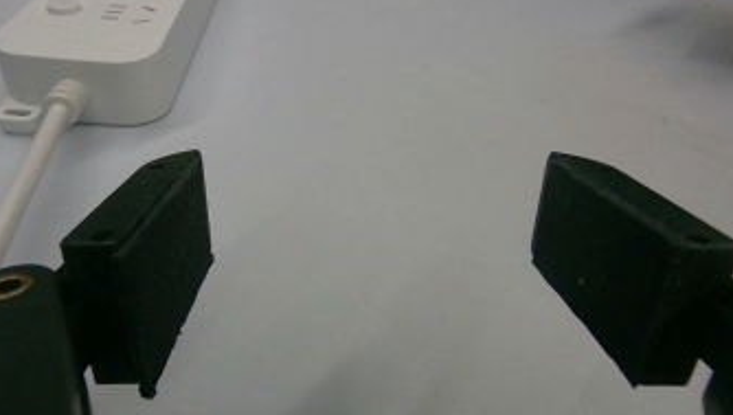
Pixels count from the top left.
Which is at less depth: the spot at pixel (198, 372) or the spot at pixel (55, 306)?
A) the spot at pixel (55, 306)
B) the spot at pixel (198, 372)
A)
The spot at pixel (712, 102) is less than 130 mm from camera, true?
A) No
B) Yes
A)
distance camera the spot at pixel (712, 137)
A) 268 mm
B) 403 mm
C) 607 mm
D) 178 mm
A)
What's the z-distance of the spot at pixel (345, 308) from the camera?
A) 291 mm
B) 543 mm
C) 156 mm
C)
